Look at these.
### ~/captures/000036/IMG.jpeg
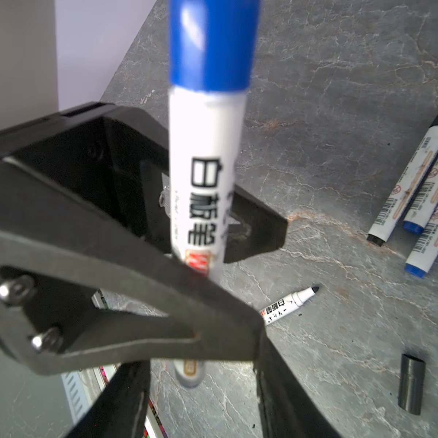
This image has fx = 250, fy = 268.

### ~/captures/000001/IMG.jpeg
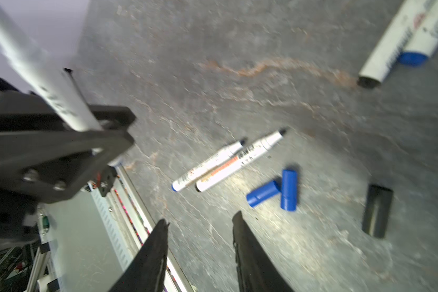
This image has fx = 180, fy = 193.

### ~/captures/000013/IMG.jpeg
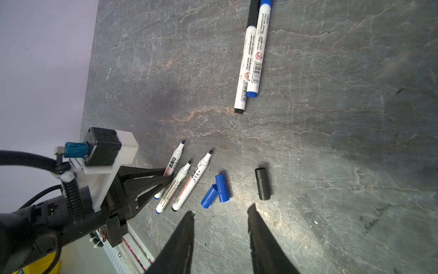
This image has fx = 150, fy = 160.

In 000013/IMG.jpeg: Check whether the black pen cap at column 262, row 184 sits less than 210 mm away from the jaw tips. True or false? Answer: true
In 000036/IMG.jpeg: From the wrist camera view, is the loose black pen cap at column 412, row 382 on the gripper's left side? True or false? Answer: false
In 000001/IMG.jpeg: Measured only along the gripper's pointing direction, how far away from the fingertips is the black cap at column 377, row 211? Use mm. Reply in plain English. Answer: Along the gripper's pointing direction, the black cap at column 377, row 211 lies ahead of the fingertips by 26 mm.
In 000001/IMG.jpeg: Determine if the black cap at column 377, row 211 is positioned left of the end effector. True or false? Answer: false
